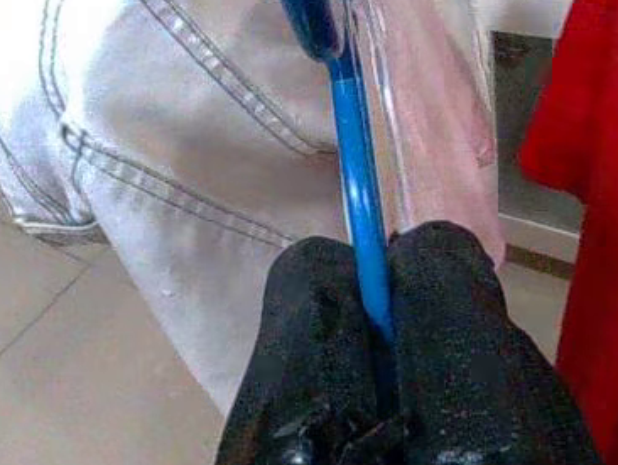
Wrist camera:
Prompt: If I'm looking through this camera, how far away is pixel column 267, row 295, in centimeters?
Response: 9 cm.

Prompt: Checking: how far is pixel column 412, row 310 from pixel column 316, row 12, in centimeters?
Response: 3 cm or so.

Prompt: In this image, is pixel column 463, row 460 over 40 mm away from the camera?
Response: yes

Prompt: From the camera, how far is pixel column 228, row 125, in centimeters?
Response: It's about 23 cm away.

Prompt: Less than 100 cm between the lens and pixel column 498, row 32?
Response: yes

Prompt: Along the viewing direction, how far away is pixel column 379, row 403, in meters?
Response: That's 0.07 m.

